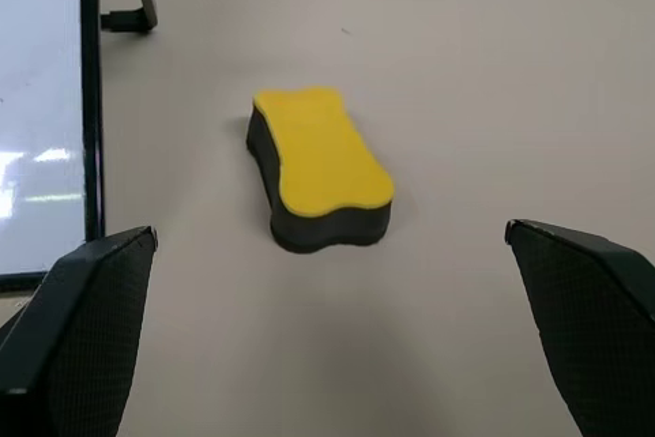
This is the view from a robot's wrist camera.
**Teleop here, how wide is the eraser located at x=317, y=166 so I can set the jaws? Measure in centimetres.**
3.8 cm

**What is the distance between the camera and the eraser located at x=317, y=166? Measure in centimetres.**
17.3 cm

